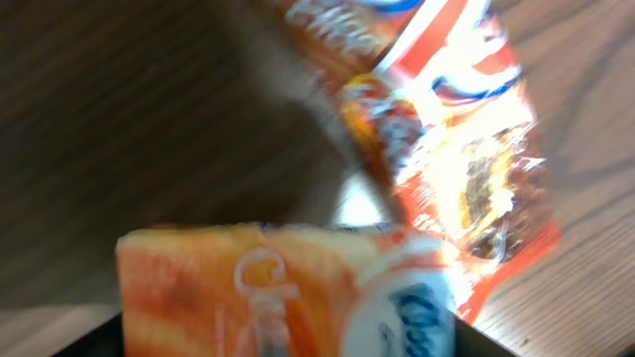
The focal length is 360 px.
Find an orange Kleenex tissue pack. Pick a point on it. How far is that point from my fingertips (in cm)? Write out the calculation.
Where the fingertips would meet: at (281, 325), depth ≈ 9.5 cm
Orange Kleenex tissue pack: at (286, 312), depth ≈ 6.7 cm
Forward = object depth − fingertip depth = 6.7 − 9.5 = -2.8 cm
Right of the fingertips ≈ 0.1 cm
Down from the fingertips ≈ -1.2 cm
Total distance = √(forward² + right² + down²) = √((-2.8)² + 0.1² + (-1.2)²) = 3.0 cm
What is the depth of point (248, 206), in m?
0.105
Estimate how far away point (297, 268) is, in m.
0.068
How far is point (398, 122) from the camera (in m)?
0.085
